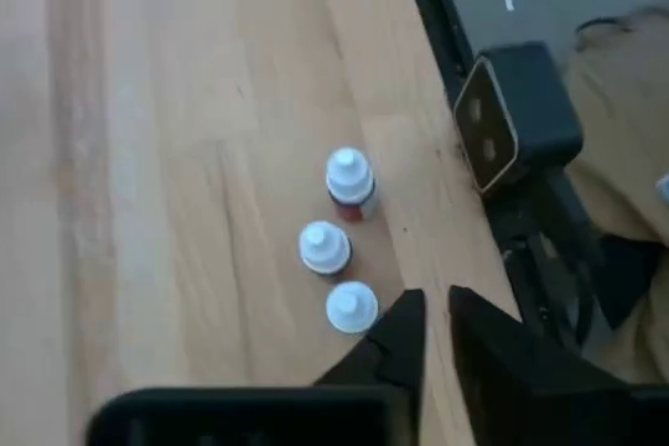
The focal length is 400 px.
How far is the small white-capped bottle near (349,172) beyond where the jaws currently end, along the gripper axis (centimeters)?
approx. 4.0 cm

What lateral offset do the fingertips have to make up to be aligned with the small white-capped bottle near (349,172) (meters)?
left by 0.026 m

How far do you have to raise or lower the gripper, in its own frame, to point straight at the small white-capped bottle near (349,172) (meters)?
up by 0.026 m

